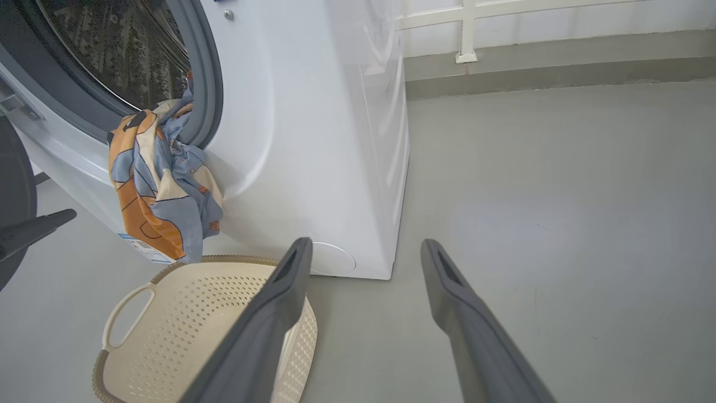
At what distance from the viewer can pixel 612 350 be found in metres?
0.360

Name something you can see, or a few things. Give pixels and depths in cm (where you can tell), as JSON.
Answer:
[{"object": "washing machine door", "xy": [14, 184]}, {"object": "white rail", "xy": [467, 34], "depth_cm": 88.1}]

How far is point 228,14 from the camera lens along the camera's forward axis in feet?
0.767

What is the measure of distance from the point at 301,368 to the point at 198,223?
23.9cm

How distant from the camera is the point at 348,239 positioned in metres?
0.416

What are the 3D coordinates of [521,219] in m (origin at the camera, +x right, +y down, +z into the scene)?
(0.322, 0.038, 0.542)

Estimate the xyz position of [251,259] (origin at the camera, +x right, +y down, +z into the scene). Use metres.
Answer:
(-0.165, 0.091, 0.424)

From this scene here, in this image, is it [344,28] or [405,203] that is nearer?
[344,28]

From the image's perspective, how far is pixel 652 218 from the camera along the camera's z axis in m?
0.483

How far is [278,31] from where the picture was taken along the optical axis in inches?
8.84

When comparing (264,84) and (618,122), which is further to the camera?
(618,122)

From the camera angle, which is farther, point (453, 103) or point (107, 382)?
point (453, 103)

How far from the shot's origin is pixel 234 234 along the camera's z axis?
469 millimetres

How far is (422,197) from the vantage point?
638mm

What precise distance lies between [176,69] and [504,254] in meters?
0.793

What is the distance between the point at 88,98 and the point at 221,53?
0.294 meters

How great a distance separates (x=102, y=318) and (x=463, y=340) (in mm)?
825

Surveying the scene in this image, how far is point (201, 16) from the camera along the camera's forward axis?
243mm
